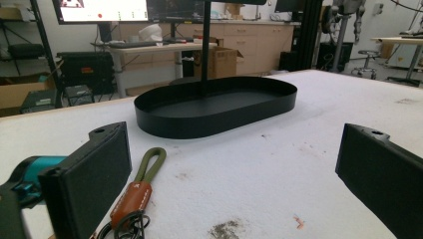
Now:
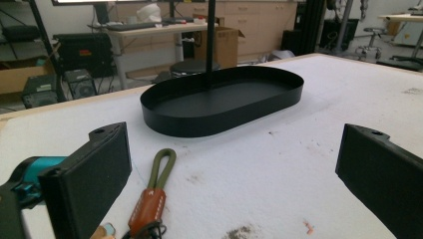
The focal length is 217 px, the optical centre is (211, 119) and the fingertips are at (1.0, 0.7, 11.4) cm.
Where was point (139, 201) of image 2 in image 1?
[123, 194]
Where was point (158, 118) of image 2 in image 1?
[151, 120]
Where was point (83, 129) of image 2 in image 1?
[75, 131]
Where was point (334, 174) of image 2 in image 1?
[331, 173]
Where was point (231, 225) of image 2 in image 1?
[219, 219]
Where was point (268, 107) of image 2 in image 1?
[262, 112]
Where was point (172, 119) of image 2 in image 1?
[165, 121]
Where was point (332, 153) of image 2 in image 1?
[325, 154]
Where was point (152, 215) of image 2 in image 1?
[136, 206]
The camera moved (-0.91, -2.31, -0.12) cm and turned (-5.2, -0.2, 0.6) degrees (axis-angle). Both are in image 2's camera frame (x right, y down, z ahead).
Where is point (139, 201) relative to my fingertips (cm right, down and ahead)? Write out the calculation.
Same point in image 1: (123, 194)
Lens distortion: small
Corrected for the turn = (123, 194) rotated by (5.2, 0.2, -0.6) degrees = (127, 173)
Shift in y = 173 - 201 = -28 px
Pixels from centre = 173 - 119 = 54 px
Depth = (focal length × move down - pixels from centre × move ahead) / shift = (217 × (-2.31) - 54 × (-0.12)) / (-28) = (-501.27 - (-6.48)) / (-28) = -494.79 / (-28) = 17.7 cm
Right of the camera = (x - centre x) × depth / focal length = (139 - 211) × 17.7 / 217 = -5.9 cm
Down from the camera = (y - centre y) × depth / focal length = (201 - 119) × 17.7 / 217 = 6.7 cm
From the fingertips = (right, down, depth) - fingertips = (-5.9, 6.7, 17.7) - (1.0, 0.7, 11.4) = (-6.9, 6.0, 6.3) cm
Is that point where the fingertips would close? no
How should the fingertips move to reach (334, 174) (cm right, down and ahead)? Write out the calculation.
Same point in image 1: (331, 173)
Lens distortion: small
Corrected for the turn = (331, 173) rotated by (5.2, 0.2, -0.6) degrees = (330, 151)
Shift in y = 151 - 174 = -23 px
Pixels from centre = 151 - 119 = 32 px
Depth = (focal length × move down - pixels from centre × move ahead) / shift = (217 × (-2.31) - 32 × (-0.12)) / (-23) = (-501.27 - (-3.84)) / (-23) = -497.43 / (-23) = 21.6 cm
Right of the camera = (x - centre x) × depth / focal length = (334 - 211) × 21.6 / 217 = 12.2 cm
Down from the camera = (y - centre y) × depth / focal length = (174 - 119) × 21.6 / 217 = 5.5 cm
From the fingertips = (right, down, depth) - fingertips = (12.2, 5.5, 21.6) - (1.0, 0.7, 11.4) = (11.2, 4.8, 10.2) cm
Is that point where the fingertips would close? no
